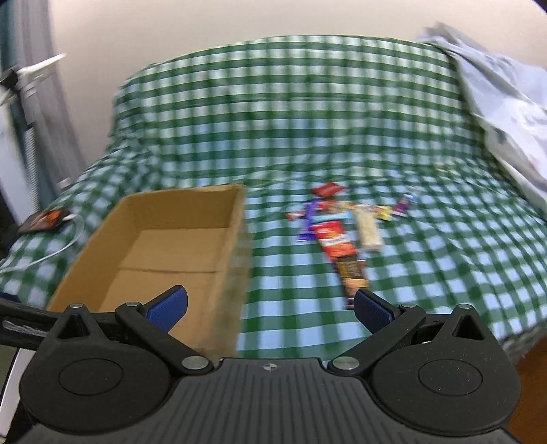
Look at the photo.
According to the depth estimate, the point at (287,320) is 38.9 centimetres from the camera.
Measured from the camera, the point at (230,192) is 49.3 centimetres away.
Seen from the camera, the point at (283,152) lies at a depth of 76.7 centimetres.
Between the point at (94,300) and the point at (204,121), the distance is 59.4 centimetres.
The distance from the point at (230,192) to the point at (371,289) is 32.1 centimetres.
